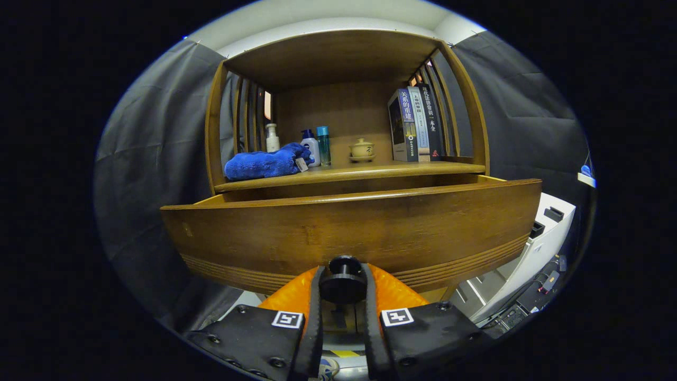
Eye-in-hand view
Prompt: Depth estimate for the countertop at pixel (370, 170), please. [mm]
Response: 284mm

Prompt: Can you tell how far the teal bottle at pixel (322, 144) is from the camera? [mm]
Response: 535mm

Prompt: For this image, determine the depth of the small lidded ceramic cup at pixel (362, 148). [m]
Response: 0.522m

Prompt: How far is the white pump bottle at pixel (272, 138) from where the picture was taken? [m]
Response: 0.516m

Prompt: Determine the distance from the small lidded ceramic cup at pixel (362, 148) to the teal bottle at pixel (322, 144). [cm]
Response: 12.9cm

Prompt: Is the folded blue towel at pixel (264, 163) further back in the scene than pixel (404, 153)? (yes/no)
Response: No

